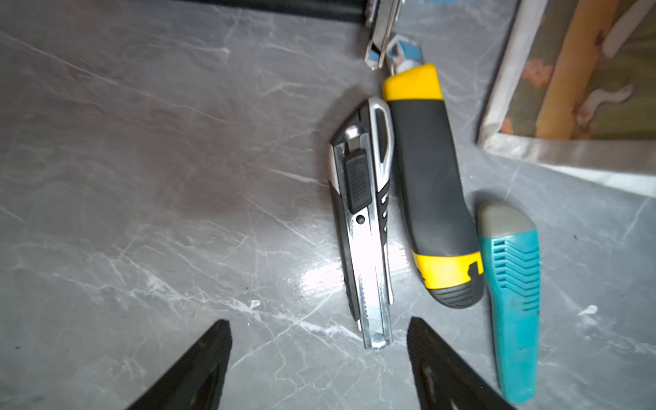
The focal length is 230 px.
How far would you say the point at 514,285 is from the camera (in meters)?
0.149

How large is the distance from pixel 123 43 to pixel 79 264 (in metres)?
0.137

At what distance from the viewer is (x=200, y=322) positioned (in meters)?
0.166

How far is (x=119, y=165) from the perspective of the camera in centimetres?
14.2

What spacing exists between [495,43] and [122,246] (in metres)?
0.261

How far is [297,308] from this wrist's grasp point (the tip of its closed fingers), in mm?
74

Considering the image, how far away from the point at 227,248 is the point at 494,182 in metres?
0.181

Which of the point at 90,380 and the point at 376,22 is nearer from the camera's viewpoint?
the point at 376,22

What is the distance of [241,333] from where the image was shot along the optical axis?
0.168 m

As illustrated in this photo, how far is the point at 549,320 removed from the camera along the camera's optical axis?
172 millimetres

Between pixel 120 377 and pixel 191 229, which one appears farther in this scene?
pixel 120 377

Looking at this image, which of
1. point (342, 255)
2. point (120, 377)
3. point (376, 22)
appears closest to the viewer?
point (376, 22)

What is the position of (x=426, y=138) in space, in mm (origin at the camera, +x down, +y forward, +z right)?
(-33, 129, 59)

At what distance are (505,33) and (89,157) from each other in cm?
25.7

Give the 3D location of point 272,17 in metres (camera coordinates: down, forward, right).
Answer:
(-0.095, 0.126, -0.027)

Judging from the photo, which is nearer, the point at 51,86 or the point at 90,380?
the point at 51,86

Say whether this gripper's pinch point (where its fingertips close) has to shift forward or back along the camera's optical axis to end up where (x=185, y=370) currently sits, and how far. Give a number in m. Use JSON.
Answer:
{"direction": "back", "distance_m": 0.028}

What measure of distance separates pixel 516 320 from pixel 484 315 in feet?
0.062

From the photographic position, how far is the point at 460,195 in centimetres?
13.5

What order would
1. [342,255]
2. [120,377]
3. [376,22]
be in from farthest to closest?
[120,377] > [342,255] > [376,22]

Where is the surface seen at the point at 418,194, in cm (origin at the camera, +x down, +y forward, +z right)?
(-0.4, 13.4, 5.6)

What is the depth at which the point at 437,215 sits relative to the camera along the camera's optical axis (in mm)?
136

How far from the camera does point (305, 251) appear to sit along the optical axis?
0.155m

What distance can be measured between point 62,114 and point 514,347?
32.6 centimetres

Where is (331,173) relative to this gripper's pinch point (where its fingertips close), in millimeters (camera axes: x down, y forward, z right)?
(-66, 36, 5)

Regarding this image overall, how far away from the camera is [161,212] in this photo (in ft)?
0.487

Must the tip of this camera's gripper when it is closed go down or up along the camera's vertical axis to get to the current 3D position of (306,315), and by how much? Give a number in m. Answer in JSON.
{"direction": "down", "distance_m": 0.027}
